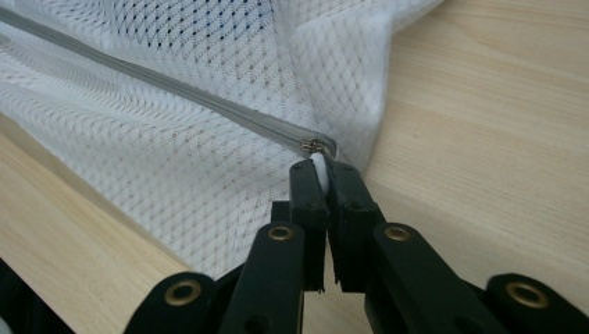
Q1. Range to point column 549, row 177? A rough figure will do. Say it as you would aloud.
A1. five inches

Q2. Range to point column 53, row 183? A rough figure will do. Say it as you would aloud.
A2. eight inches

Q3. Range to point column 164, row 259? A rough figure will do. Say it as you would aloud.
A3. six inches

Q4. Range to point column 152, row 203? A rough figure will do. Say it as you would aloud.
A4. seven inches

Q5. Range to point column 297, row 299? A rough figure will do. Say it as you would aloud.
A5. two inches

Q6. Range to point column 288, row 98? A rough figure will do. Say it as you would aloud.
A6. seven inches

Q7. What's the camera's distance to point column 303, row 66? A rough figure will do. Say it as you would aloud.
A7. six inches

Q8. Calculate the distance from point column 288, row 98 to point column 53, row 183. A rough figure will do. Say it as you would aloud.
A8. seven inches

